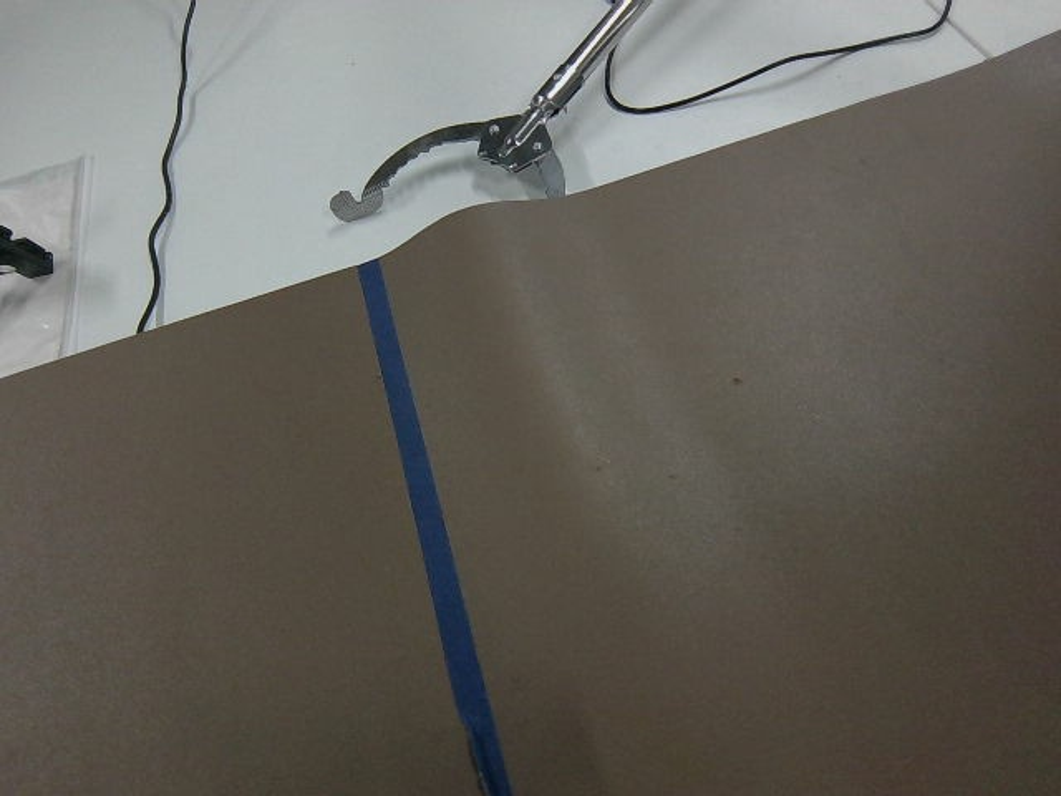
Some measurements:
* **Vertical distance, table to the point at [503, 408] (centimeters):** 11
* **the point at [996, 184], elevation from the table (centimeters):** 11
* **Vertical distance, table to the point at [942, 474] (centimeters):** 11
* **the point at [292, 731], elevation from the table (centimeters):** 11
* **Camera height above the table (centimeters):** 35
